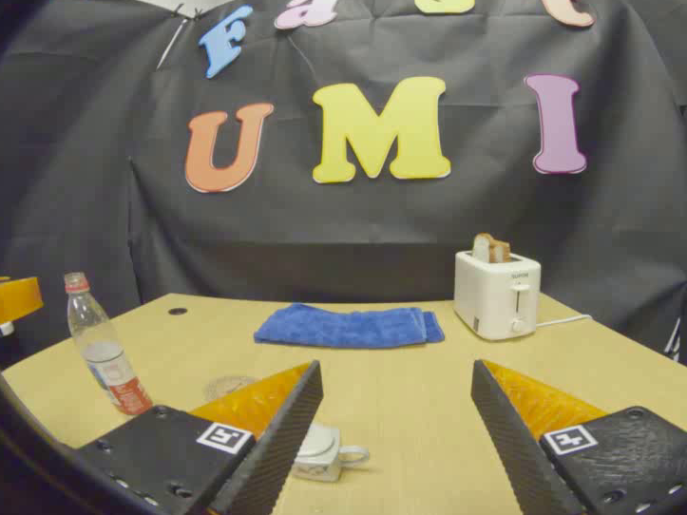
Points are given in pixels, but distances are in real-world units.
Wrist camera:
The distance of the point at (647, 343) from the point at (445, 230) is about 78.9 cm.
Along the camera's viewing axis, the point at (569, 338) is 47.8 cm out.
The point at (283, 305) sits 87.1 cm from the camera.
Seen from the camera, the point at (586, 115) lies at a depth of 56.4 cm.
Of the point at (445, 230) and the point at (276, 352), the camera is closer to the point at (276, 352).
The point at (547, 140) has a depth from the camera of 62.2 cm.
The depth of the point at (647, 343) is 57.8 cm.
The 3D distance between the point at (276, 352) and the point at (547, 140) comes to 84.5 cm.
